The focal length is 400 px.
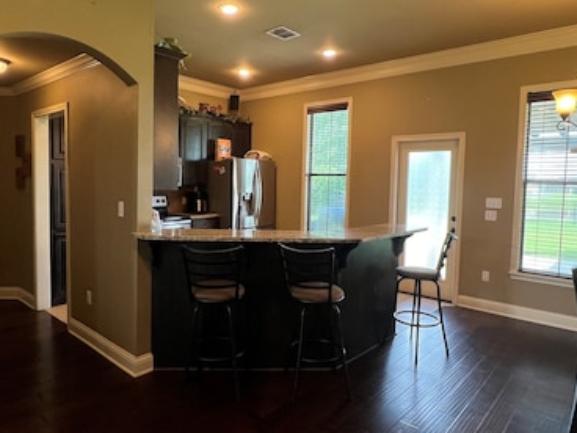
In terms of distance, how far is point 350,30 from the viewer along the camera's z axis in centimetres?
407

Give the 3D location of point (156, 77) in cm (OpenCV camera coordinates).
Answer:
(-109, -115, 328)

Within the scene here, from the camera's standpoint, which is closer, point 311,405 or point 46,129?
point 311,405

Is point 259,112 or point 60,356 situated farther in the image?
point 259,112

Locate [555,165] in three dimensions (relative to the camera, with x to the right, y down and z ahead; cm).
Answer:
(275, -53, 419)

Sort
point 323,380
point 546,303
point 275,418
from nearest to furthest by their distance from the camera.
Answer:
point 275,418
point 323,380
point 546,303

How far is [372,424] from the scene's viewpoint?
2.47 metres

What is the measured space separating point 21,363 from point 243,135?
4.43 metres

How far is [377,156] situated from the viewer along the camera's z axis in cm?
540

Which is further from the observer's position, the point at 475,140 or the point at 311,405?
the point at 475,140

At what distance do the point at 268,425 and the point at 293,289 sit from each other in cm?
86

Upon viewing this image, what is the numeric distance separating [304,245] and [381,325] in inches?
49.2

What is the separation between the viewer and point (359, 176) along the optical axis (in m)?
5.57

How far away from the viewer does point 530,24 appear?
3871mm

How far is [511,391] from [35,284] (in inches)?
185

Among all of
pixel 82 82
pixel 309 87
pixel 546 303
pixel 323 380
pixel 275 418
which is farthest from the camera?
pixel 309 87

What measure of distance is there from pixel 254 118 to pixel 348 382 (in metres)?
4.86

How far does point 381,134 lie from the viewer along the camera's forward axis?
17.5 ft

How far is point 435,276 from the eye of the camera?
11.3ft

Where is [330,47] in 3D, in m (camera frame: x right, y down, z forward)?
(0.48, -1.95, 4.61)

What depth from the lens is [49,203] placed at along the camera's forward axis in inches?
176

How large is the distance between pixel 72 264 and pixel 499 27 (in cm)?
475

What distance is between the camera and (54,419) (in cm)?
244
